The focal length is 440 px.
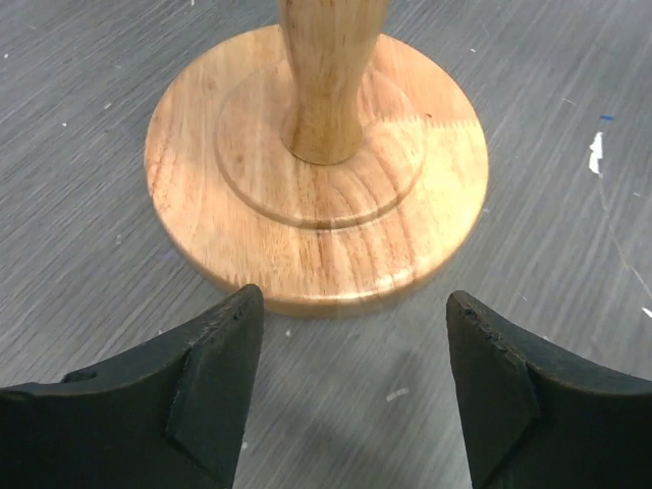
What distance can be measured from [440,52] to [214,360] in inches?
8.91

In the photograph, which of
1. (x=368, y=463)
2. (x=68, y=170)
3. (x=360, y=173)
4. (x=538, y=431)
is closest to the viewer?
(x=538, y=431)

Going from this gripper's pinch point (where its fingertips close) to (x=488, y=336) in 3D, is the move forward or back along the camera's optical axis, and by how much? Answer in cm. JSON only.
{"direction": "back", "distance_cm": 5.3}

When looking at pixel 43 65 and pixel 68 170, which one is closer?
pixel 68 170

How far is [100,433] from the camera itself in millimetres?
58

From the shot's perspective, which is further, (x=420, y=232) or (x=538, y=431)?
(x=420, y=232)

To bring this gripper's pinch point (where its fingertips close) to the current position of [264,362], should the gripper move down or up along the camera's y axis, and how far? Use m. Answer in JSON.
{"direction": "down", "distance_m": 0.028}

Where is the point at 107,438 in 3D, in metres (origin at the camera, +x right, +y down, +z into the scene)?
(-0.029, 0.026, 0.060)

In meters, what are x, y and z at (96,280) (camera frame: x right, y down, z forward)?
(-0.096, 0.015, 0.190)

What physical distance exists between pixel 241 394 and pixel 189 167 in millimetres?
104

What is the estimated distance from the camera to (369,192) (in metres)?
0.180

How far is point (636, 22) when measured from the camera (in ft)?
0.895

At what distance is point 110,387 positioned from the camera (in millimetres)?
67

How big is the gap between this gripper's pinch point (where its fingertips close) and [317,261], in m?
0.029

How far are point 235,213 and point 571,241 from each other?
156 millimetres

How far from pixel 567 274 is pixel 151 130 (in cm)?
19.9

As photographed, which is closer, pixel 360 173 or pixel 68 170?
pixel 360 173

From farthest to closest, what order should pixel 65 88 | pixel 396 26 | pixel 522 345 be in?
pixel 396 26, pixel 65 88, pixel 522 345

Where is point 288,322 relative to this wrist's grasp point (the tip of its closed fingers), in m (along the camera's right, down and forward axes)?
(-0.024, 0.014, 0.035)

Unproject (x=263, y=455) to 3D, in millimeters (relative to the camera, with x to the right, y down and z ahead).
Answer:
(-23, 78, 163)

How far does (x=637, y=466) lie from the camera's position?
0.049 metres

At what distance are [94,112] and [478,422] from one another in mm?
224

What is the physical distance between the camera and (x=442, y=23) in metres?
0.264

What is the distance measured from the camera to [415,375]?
0.577ft

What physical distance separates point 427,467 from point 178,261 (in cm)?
13.1

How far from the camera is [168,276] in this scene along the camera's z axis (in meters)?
0.192

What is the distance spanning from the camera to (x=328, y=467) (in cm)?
16.2
